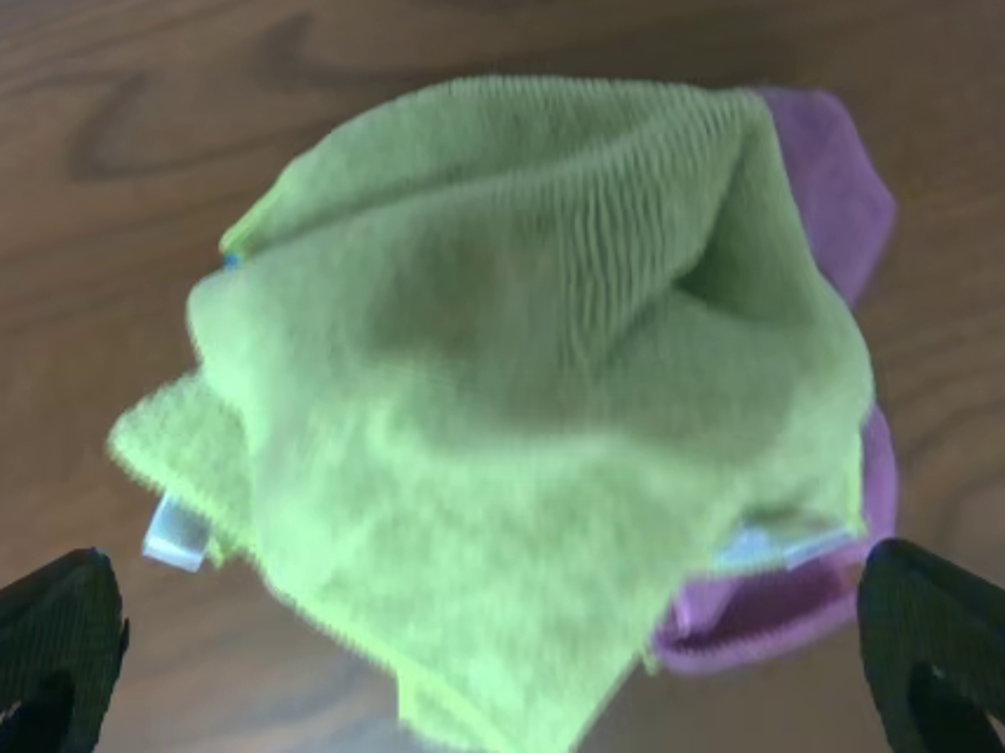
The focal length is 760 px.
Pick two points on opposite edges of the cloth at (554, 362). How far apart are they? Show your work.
Physical size ~ 16.3 cm
Edge pixels: (266, 578), (787, 189)
Size in the image = sqrt((787 - 266)**2 + (578 - 189)**2) = 650 px
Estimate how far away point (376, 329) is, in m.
0.169
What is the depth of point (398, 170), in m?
0.186
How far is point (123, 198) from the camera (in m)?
0.317
